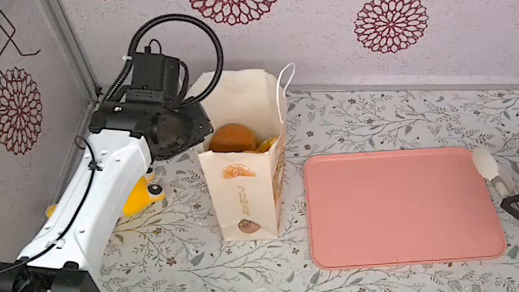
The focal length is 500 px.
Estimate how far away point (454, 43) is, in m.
1.202
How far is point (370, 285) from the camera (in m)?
0.923
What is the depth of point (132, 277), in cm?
93.8
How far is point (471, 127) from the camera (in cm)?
117.4
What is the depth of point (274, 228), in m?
0.955
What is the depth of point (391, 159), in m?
1.122
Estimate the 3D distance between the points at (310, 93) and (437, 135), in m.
0.322
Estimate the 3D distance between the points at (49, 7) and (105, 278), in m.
0.580
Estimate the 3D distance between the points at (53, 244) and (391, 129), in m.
0.836
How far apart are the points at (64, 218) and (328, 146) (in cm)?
71.2
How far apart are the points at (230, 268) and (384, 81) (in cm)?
61.6
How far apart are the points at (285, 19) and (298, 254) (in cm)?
52.6
